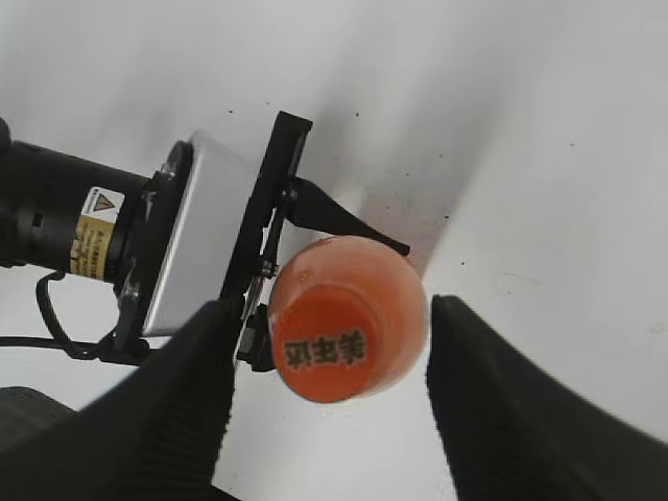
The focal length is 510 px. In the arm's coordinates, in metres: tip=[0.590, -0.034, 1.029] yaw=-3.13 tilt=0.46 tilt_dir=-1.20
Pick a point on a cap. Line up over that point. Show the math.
Cap: pixel (324, 354)
Going straight down, the gripper lands at: (337, 330)
Gap right in the picture ≈ -0.003 m
Gap up in the picture ≈ -0.006 m
Picture right, in the arm's axes = (cos(yaw), sin(yaw)) = (cos(-3.13), sin(-3.13)) = (-1.000, -0.012)
Picture up, in the arm's axes = (-sin(yaw), cos(yaw)) = (0.012, -1.000)
Move = gap right × picture right + gap up × picture up = -0.003 × (-1.000, -0.012) + (-0.006) × (0.012, -1.000) = (0.003, 0.006) m
Goal = tip + move = (0.590, -0.034) + (0.003, 0.006) = (0.593, -0.028) m
Length of the move = √(0.003² + 0.006²) = 0.007 m
Lined up to begin with (within 0.02 m)? 0.007 < 0.02, so yes
